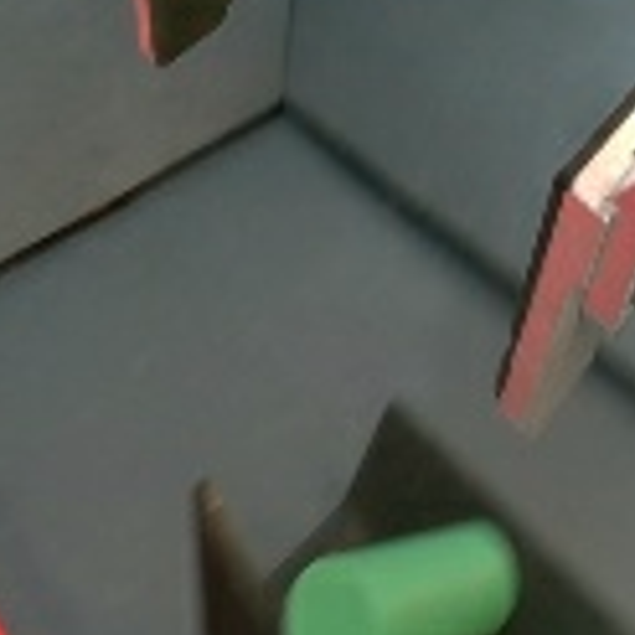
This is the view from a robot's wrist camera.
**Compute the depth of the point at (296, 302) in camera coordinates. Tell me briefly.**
Maybe 432 mm.

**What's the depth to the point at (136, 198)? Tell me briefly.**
About 475 mm from the camera.

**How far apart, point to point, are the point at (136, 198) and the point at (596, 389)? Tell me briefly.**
About 267 mm, straight-line.

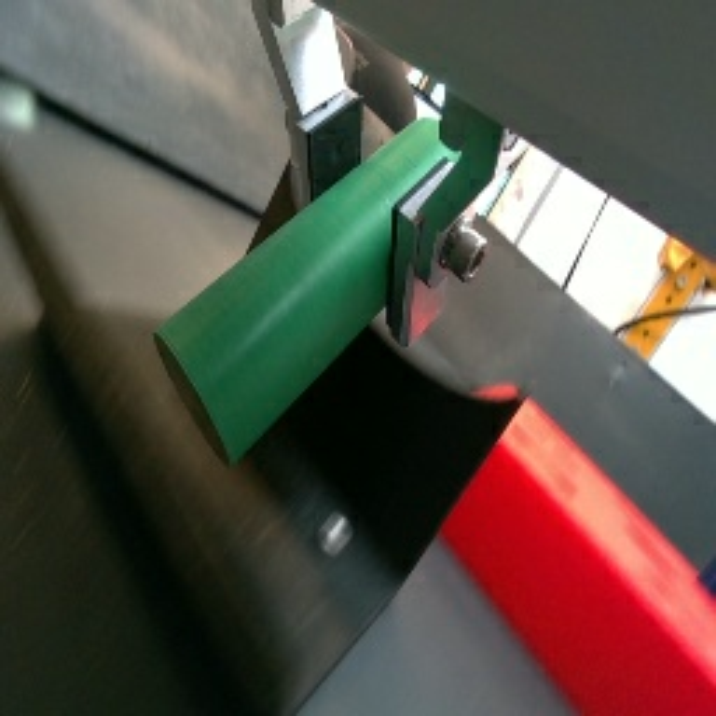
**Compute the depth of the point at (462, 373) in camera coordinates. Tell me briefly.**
Maybe 571 mm.

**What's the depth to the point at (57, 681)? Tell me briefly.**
About 80 mm from the camera.

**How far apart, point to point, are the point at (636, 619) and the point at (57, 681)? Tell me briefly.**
About 206 mm, straight-line.

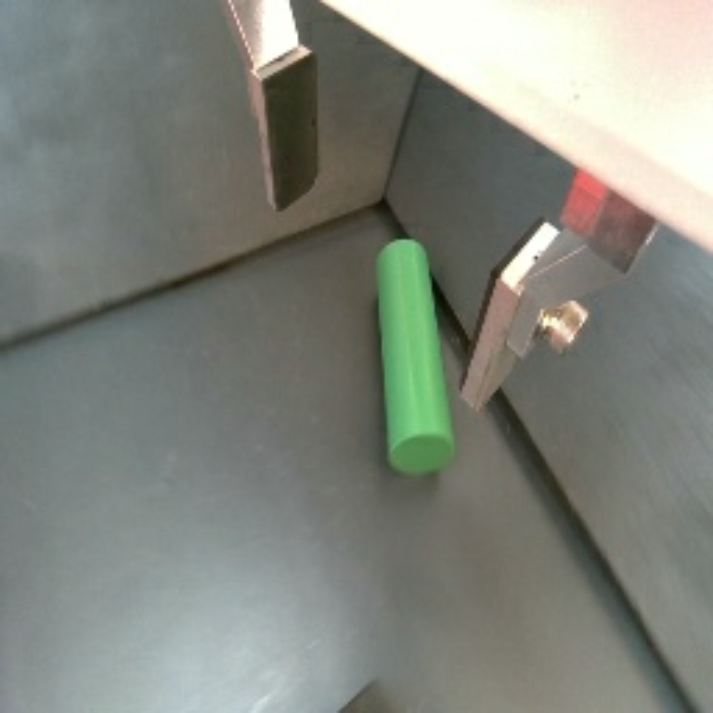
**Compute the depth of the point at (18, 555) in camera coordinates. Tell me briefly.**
Maybe 201 mm.

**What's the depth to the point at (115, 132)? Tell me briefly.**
About 250 mm from the camera.

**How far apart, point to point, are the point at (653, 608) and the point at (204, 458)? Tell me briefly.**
About 216 mm, straight-line.

